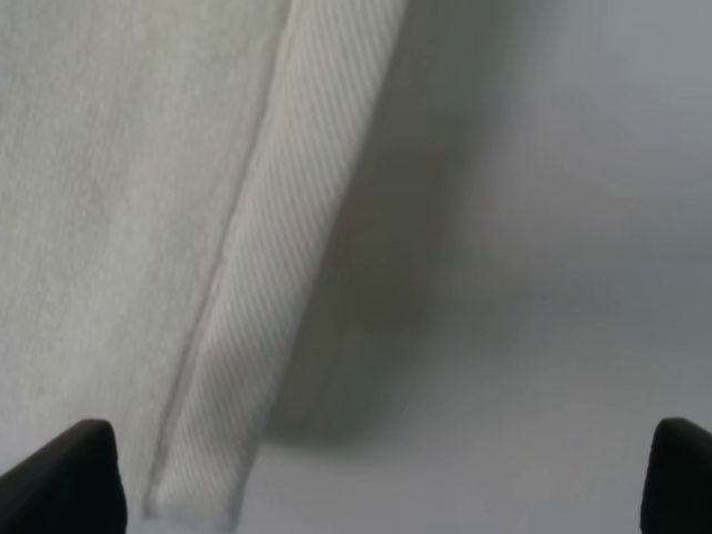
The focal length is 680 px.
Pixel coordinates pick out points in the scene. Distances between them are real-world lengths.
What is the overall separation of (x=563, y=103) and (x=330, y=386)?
88 millimetres

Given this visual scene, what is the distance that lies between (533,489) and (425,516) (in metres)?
0.031

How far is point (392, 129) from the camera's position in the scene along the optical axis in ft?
0.470

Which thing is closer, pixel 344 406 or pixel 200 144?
pixel 200 144

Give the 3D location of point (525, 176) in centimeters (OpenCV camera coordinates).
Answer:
(3.6, -1.9, 14.6)

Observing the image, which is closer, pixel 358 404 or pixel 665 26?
pixel 665 26

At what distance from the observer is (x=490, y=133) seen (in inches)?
5.63

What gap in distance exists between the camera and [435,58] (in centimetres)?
13.7

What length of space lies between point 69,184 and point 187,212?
2.8 cm

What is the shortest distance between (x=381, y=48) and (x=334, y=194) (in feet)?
0.092

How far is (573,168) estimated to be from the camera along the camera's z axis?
0.145m

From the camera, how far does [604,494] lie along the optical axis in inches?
7.23

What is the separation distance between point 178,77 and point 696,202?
4.33 inches

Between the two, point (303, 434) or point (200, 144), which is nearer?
point (200, 144)

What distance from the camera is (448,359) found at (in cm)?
16.8

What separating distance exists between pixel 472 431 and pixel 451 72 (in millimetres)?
92

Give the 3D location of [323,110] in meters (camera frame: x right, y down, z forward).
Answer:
(-0.006, -0.028, 0.124)

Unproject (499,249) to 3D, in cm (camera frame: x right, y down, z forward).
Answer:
(3.2, -0.4, 15.4)

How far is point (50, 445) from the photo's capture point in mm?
107

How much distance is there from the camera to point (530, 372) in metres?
0.168

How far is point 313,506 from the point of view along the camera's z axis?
19.4 centimetres
